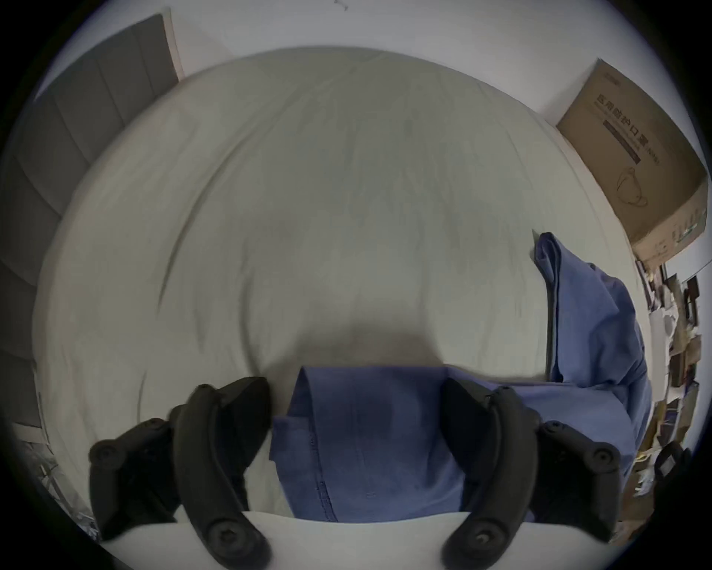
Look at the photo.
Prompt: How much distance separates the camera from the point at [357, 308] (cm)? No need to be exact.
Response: 10

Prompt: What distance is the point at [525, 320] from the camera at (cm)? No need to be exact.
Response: 10

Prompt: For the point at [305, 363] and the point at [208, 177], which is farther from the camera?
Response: point at [208, 177]

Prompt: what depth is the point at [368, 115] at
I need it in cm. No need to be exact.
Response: 16

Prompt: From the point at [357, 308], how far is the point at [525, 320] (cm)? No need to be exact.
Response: 10

